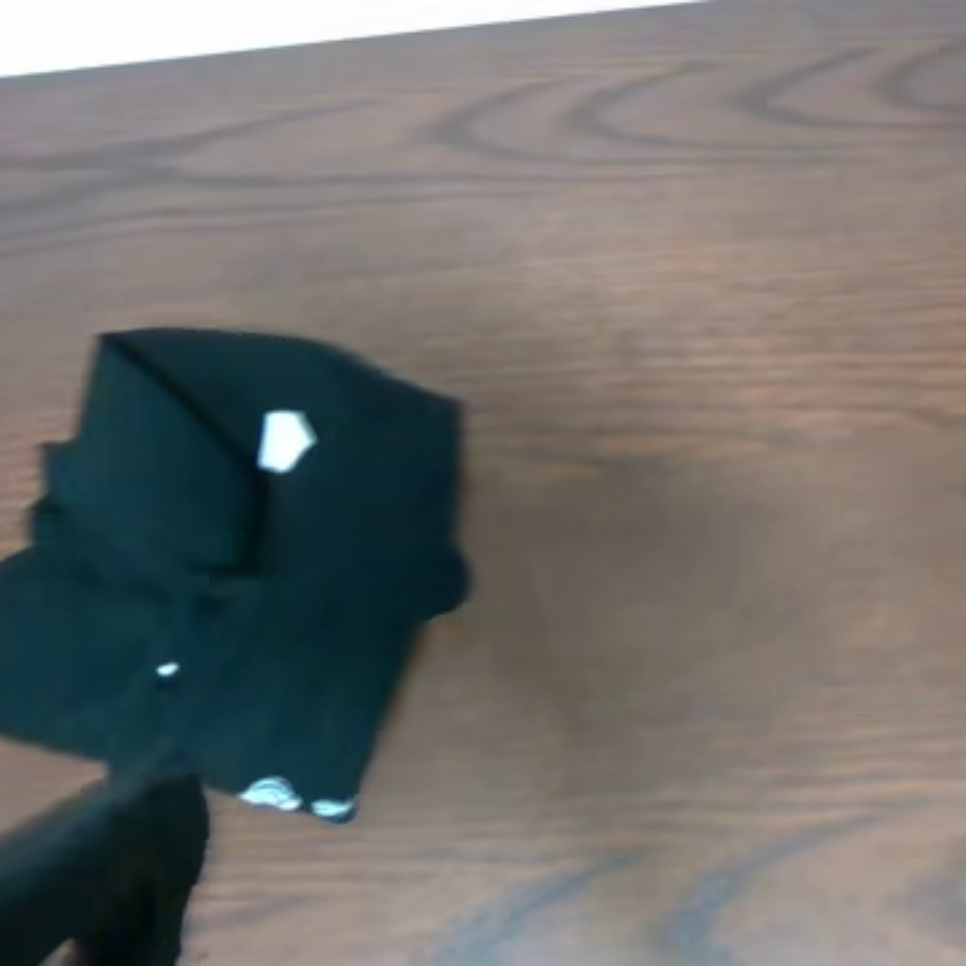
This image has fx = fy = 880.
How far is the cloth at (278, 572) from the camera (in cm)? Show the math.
True span ~ 18.6 cm
Edge pixels: (35, 506), (436, 616)
Apparent span = sqrt((436 - 35)**2 + (616 - 506)**2) = 416 px
Distance from the camera = focal length * true span / apparent span = 880 * 18.6 / 416 = 39.3 cm
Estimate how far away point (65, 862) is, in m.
0.069
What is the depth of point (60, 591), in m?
0.363
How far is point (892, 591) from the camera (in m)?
0.420
